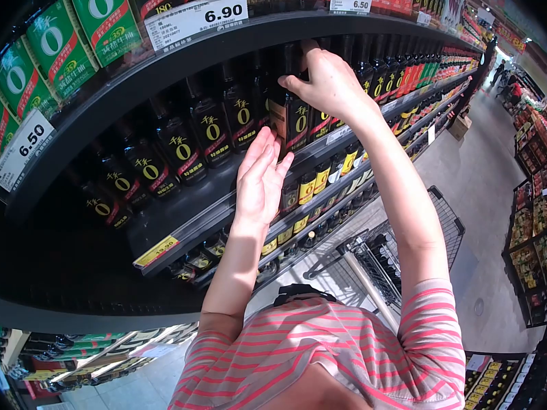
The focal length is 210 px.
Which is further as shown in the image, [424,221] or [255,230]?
[255,230]

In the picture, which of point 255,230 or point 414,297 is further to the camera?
point 255,230

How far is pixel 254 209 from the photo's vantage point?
0.966 ft

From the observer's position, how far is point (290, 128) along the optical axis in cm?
34.7

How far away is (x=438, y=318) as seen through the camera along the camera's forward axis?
0.15 meters

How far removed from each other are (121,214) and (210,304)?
9.86 inches

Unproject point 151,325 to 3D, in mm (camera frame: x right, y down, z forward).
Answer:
(-309, 298, 397)

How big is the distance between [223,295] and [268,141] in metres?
0.28

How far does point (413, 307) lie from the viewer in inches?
7.61

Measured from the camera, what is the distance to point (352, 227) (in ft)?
4.98

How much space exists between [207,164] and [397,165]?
34.1cm

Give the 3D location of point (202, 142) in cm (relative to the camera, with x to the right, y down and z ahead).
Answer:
(-12.7, -11.4, 35.0)

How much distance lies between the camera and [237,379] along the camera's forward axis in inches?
6.91

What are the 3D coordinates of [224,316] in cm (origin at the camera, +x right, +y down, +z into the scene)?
(-8.9, 20.1, 33.2)

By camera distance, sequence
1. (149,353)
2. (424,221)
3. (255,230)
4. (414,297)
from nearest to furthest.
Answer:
(414,297)
(424,221)
(255,230)
(149,353)

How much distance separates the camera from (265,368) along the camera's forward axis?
190mm

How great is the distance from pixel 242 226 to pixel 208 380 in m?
0.22

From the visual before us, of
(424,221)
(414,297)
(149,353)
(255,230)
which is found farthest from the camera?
(149,353)

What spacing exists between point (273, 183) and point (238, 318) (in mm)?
255

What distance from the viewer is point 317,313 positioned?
292 mm

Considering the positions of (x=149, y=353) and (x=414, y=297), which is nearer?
(x=414, y=297)

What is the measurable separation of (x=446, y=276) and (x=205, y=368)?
0.34 m

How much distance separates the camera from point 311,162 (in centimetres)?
45.1
